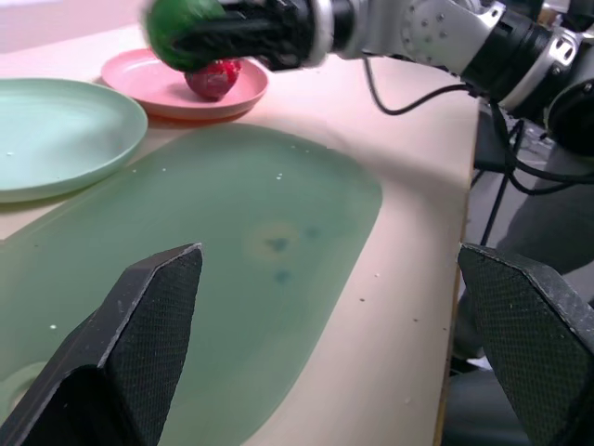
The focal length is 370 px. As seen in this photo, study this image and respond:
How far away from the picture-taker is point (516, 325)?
0.245 ft

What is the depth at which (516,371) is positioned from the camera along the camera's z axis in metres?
0.076

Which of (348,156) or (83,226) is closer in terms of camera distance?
(83,226)

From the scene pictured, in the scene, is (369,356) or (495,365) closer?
(495,365)

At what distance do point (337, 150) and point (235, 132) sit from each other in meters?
0.108

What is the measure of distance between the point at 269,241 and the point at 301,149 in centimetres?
13.9

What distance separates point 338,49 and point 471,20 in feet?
0.349

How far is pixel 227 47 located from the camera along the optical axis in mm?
273

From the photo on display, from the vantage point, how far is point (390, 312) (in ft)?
0.774

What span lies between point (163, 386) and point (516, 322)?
0.239ft

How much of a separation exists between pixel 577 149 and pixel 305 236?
22.4cm

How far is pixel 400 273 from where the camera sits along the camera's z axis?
0.867ft

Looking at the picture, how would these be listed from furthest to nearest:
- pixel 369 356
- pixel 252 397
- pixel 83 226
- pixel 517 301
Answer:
pixel 83 226
pixel 369 356
pixel 252 397
pixel 517 301

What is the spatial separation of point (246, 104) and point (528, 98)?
26.7 centimetres

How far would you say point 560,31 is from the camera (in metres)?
0.277

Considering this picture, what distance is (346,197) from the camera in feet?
1.054

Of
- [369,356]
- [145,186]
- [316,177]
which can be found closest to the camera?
[369,356]

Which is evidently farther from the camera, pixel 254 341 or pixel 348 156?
pixel 348 156

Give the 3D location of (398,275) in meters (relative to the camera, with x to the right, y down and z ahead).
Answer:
(0.073, 0.036, 0.262)

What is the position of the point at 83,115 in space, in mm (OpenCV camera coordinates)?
(-208, -107, 354)

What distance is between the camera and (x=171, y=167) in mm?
317

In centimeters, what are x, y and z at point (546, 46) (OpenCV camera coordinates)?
(18.8, -13.5, 27.3)

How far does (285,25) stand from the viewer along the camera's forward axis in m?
0.275
